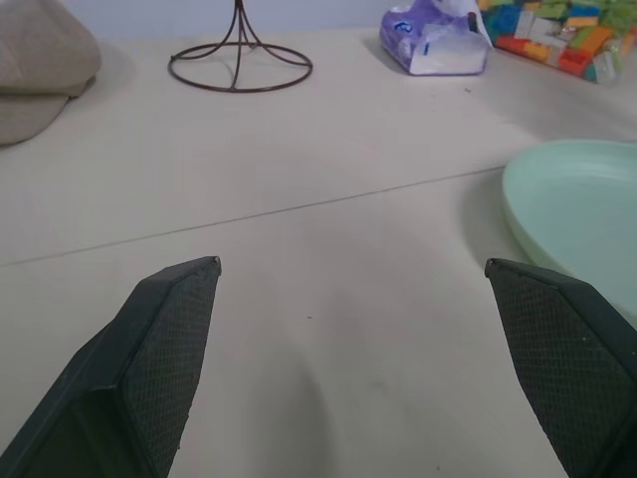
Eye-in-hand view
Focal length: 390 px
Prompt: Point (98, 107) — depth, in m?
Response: Depth: 0.342m.

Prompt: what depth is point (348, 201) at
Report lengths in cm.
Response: Estimated at 25.8cm.

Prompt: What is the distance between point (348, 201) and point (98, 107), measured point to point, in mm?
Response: Around 248mm, point to point.

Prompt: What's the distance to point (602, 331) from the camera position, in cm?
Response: Depth: 6.5cm.

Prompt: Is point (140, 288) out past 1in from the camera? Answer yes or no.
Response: yes

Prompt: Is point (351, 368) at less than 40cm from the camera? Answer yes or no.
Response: yes

